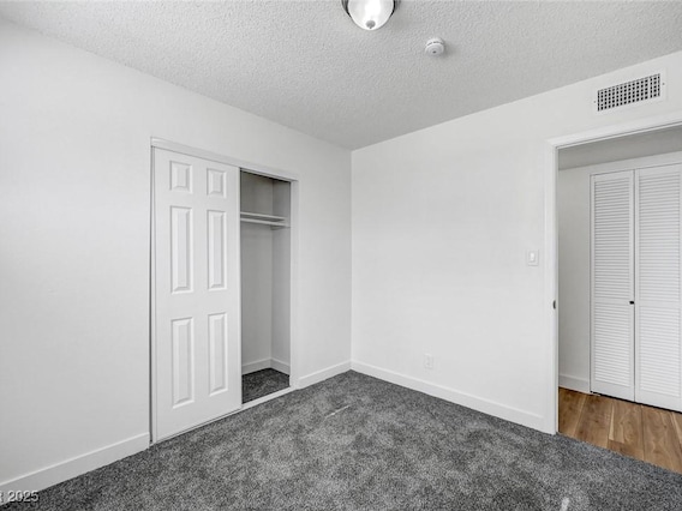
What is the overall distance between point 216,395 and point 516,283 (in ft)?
8.31

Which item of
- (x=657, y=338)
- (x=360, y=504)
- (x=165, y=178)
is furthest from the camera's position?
(x=657, y=338)

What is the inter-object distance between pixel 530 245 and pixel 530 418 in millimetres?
1311

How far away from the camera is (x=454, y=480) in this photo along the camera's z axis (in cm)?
190

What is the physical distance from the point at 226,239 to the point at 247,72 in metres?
1.24

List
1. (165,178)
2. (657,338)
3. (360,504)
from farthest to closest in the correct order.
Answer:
(657,338)
(165,178)
(360,504)

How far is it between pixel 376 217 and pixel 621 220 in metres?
2.34

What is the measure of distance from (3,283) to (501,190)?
3250mm

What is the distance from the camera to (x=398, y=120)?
3.00 m

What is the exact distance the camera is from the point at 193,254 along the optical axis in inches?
102

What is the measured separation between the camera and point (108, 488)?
1.92 m

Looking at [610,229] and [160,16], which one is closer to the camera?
[160,16]

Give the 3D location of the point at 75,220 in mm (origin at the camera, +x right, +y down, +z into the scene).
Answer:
(-1553, -207, 2035)

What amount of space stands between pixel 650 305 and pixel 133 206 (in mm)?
4281

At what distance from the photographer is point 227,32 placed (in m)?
1.88

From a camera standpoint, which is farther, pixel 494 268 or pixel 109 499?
pixel 494 268

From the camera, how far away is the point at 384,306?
138 inches

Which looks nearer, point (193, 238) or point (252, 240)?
point (193, 238)

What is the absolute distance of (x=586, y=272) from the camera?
327 centimetres

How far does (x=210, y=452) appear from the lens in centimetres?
223

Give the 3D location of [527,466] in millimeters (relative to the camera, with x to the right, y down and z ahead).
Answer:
(1152, 1296, 2004)

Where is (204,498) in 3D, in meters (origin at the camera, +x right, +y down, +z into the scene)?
(-0.72, 1.30, 1.82)

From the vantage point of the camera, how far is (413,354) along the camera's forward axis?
10.7 feet
